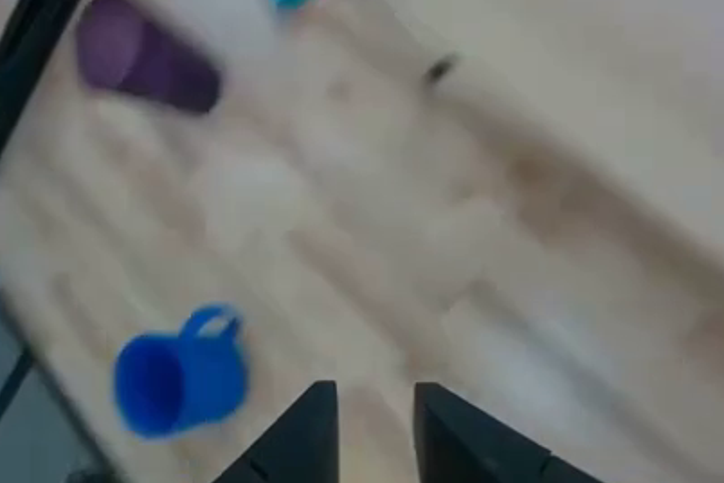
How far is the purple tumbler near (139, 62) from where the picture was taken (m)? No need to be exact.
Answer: It's roughly 0.48 metres from the lens.
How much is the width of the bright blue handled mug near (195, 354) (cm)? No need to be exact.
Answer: About 8 centimetres, judging by the image.
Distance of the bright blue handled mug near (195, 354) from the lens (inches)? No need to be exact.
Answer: I'd say 19 inches.
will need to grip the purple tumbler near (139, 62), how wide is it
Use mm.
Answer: 63 millimetres, roughly.
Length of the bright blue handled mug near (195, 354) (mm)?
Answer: I'd guess 110 millimetres.
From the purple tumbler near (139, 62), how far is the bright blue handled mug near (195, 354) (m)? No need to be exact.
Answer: approx 0.24 metres
